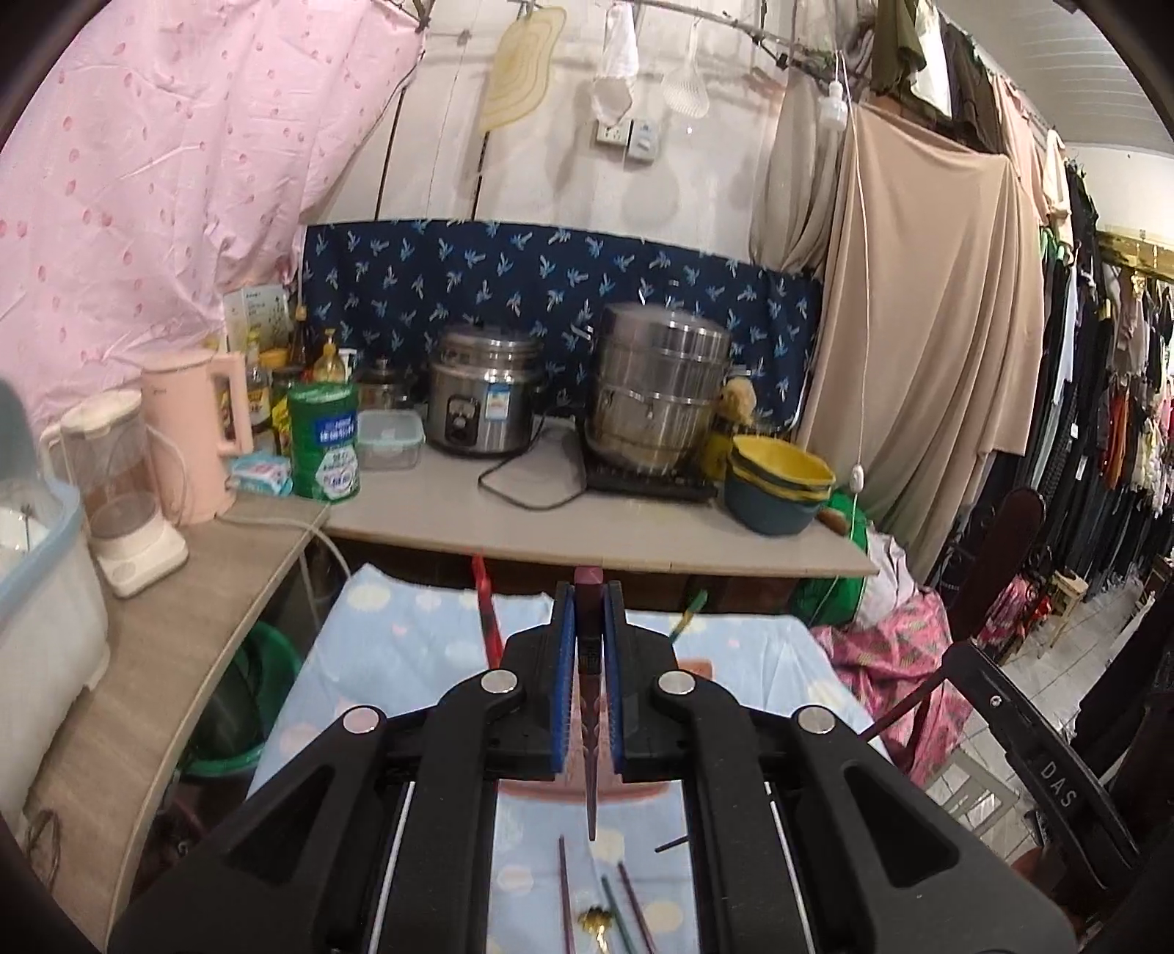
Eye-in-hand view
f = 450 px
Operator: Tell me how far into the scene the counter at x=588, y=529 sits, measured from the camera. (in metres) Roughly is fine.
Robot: 0.77
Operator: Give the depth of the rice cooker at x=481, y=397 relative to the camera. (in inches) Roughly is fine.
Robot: 35
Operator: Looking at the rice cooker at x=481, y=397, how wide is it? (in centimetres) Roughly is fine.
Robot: 22
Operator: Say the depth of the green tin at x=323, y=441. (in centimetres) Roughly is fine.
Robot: 63
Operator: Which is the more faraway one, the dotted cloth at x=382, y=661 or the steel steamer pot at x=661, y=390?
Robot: steel steamer pot
